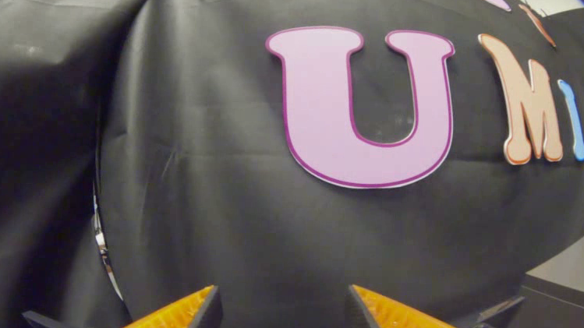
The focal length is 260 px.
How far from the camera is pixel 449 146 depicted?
343 mm

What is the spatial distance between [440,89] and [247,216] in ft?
1.21

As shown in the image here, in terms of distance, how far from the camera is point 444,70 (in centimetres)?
34.4

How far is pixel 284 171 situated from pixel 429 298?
34.9cm

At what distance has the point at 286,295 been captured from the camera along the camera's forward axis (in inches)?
13.10

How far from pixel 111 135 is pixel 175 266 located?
0.830ft

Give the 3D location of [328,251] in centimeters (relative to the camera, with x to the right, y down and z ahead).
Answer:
(5.3, 14.1, 34.0)

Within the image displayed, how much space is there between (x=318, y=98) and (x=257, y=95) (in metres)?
0.09

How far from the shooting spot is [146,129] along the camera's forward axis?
0.33 m

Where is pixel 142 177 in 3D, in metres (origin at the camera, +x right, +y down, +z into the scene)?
(-0.223, 0.018, 0.335)

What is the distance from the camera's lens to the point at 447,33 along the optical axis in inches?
13.73

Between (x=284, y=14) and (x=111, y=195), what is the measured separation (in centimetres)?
43.4

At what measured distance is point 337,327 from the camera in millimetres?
326

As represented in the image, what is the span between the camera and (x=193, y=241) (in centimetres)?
33.3

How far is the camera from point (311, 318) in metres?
0.33

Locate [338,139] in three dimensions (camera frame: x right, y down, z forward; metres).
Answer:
(0.064, -0.039, 0.348)

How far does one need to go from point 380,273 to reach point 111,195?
0.44 meters

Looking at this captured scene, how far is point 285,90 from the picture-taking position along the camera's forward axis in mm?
351
